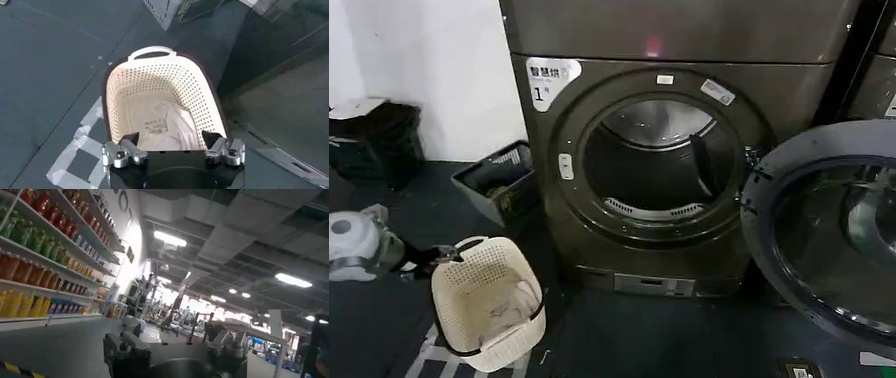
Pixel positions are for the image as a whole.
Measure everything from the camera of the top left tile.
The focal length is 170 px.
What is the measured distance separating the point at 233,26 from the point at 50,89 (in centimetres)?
99.9

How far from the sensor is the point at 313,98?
368 millimetres

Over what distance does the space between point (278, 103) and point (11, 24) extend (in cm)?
100.1

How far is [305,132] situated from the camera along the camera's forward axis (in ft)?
1.509

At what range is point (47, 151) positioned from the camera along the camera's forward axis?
1.850 ft

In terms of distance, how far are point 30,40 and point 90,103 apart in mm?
359

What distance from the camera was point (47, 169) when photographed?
0.546 meters

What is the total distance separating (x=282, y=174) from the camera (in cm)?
74.4

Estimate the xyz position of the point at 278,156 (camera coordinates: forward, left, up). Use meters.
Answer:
(0.651, -0.441, -0.233)

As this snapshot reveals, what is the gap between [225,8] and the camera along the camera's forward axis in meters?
1.044

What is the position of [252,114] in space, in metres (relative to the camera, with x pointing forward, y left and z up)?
(0.544, -0.282, -0.057)

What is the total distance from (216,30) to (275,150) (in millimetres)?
676

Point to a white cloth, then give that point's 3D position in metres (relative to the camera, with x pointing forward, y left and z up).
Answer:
(169,125), at (0.635, -0.018, -0.110)

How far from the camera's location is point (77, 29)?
750 millimetres

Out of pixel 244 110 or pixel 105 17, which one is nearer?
pixel 244 110

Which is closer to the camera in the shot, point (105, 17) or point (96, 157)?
point (96, 157)

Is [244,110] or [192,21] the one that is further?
[192,21]

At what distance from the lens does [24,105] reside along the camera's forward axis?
594 mm
